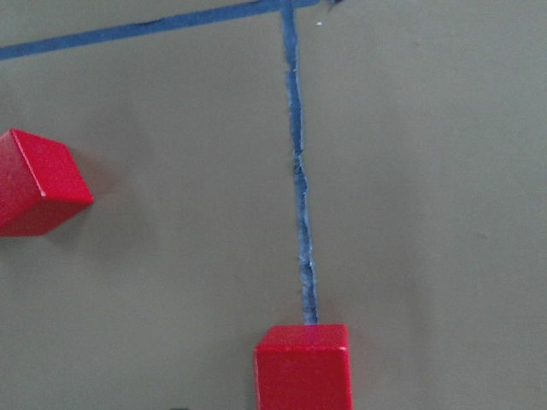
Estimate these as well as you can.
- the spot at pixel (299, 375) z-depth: 0.204 metres
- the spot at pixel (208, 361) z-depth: 0.263 metres
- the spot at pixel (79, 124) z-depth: 0.289 metres
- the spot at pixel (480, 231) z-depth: 0.240 metres
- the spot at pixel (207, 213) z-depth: 0.269 metres
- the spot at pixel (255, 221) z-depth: 0.263 metres
